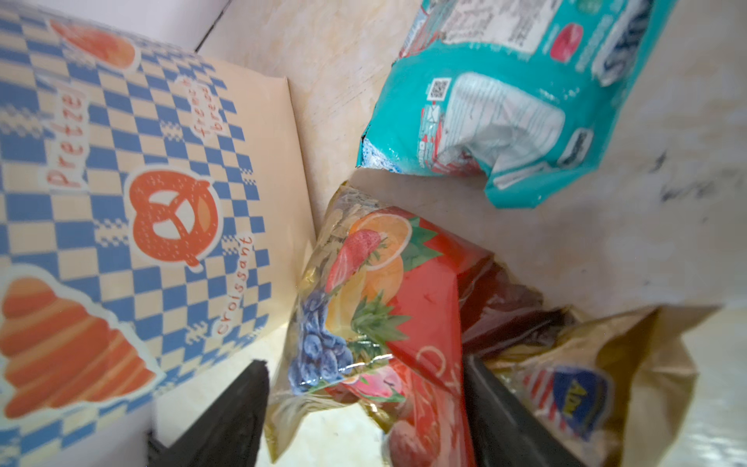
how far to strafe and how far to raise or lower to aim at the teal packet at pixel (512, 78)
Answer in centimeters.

right by 7.8, up by 9.0

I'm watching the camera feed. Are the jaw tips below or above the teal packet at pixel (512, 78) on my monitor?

below

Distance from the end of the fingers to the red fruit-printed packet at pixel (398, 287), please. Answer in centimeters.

3.2

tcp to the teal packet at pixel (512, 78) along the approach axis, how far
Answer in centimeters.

9.6

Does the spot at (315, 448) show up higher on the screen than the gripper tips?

no

